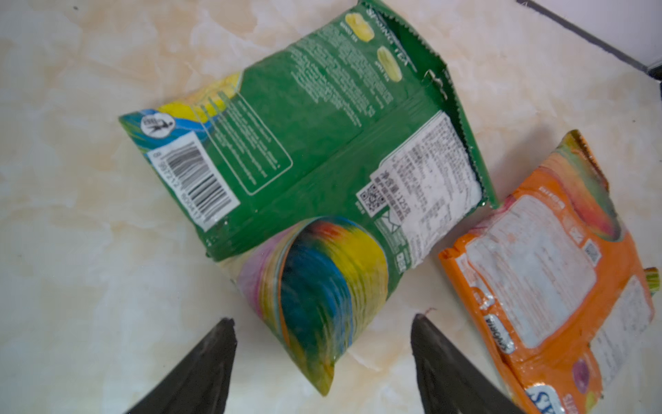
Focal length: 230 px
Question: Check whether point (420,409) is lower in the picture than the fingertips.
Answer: yes

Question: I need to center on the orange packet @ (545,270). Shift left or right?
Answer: right

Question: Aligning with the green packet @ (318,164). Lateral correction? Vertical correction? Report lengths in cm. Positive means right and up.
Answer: [-0.3, 5.6]

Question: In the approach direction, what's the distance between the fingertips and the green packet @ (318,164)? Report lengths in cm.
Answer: 3.0

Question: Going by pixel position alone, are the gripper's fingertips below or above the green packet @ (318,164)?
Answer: below

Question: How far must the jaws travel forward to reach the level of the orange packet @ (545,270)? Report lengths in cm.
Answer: 3.6

